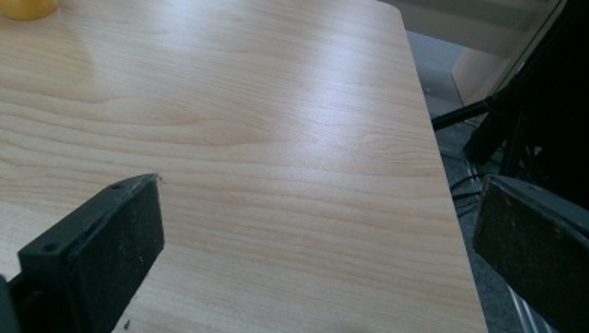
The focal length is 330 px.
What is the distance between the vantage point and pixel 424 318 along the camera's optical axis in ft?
0.43

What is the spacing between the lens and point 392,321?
126mm

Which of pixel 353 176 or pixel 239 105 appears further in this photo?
pixel 239 105

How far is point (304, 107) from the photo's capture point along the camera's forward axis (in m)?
0.22

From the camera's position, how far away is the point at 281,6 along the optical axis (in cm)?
34.8

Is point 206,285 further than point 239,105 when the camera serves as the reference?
No

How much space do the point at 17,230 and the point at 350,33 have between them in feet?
1.01

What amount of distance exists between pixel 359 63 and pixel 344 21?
0.303 ft

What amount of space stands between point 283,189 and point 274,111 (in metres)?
0.07

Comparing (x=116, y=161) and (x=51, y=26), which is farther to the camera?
(x=51, y=26)

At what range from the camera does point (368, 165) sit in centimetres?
19.1

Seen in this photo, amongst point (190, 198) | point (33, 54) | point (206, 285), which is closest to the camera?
point (206, 285)

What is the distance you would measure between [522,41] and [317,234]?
1340mm

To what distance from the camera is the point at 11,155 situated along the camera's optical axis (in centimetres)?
14.5

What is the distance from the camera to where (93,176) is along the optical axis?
0.14 m

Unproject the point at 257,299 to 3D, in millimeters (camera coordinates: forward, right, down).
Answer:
(122, -14, 50)

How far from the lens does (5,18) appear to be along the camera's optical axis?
0.23m

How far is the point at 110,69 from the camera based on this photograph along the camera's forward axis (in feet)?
0.68

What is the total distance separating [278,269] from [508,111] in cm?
104.8

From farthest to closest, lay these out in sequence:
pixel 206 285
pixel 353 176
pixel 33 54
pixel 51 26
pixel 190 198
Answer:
pixel 51 26
pixel 33 54
pixel 353 176
pixel 190 198
pixel 206 285

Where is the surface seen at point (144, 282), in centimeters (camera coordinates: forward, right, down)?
(11.7, -5.4, 4.2)

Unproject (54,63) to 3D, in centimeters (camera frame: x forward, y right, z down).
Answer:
(20.1, -15.0, -6.4)

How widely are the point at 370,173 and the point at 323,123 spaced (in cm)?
4.7
